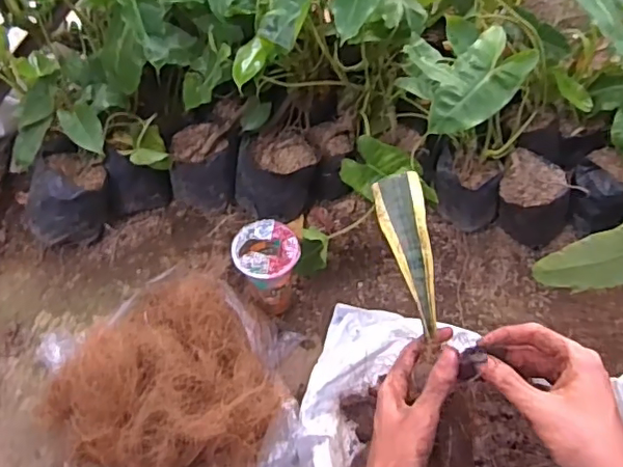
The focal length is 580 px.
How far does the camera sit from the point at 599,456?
0.380 meters

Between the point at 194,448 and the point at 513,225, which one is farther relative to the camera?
the point at 513,225

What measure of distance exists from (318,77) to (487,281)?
426 millimetres

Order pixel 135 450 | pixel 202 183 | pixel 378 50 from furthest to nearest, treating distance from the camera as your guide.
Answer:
1. pixel 202 183
2. pixel 378 50
3. pixel 135 450

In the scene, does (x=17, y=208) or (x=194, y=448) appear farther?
(x=17, y=208)

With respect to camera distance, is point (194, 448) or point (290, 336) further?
point (290, 336)

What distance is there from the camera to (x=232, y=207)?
1.016m

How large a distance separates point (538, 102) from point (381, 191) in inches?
18.68

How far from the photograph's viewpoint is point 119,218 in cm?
100.6

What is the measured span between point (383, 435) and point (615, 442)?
164 millimetres

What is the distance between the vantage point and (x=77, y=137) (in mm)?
828

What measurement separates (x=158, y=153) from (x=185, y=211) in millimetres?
173

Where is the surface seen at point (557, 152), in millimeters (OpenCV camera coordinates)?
(408, -135, 965)

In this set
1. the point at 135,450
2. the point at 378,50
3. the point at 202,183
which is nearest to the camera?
the point at 135,450

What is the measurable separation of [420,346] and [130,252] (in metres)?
0.635

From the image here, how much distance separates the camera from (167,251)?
990 millimetres

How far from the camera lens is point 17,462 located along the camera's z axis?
0.829 meters

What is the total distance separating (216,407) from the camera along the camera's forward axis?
0.682 m

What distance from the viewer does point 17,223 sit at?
3.412 feet

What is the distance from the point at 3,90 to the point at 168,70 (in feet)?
1.005

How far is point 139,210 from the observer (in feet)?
3.332

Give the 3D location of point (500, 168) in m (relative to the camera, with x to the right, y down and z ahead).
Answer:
(0.297, -0.102, 0.909)

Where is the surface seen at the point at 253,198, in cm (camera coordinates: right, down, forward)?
(-9.5, -5.8, 96.1)
